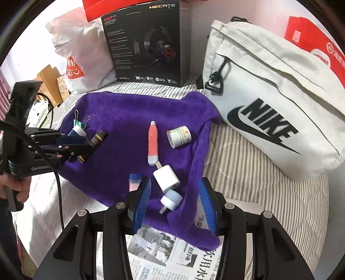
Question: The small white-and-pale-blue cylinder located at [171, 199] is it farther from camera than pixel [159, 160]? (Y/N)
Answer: N

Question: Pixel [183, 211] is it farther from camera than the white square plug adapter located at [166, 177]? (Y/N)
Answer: N

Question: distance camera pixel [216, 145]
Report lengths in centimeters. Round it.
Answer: roughly 23 cm

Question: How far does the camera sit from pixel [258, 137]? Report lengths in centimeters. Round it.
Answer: roughly 19 cm

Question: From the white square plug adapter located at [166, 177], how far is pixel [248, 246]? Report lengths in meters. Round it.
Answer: roughly 0.16 m

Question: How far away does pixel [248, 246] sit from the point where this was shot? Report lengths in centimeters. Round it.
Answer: roughly 13 cm

